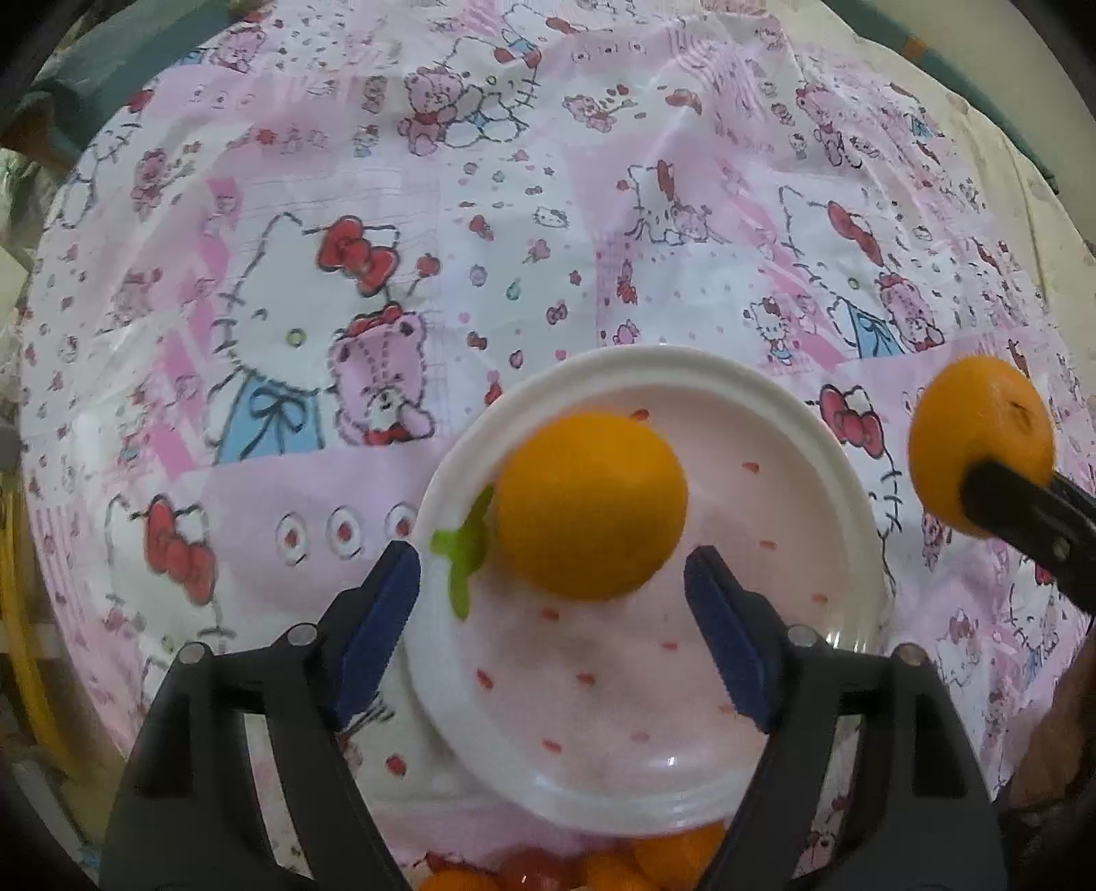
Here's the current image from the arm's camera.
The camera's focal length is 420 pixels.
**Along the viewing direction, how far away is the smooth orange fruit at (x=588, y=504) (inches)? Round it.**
5 in.

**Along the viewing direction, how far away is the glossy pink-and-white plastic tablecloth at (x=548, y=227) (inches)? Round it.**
7 in.

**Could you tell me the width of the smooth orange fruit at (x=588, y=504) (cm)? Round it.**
6 cm.

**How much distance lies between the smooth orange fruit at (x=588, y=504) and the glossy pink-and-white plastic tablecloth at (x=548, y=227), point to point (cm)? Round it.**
13 cm.

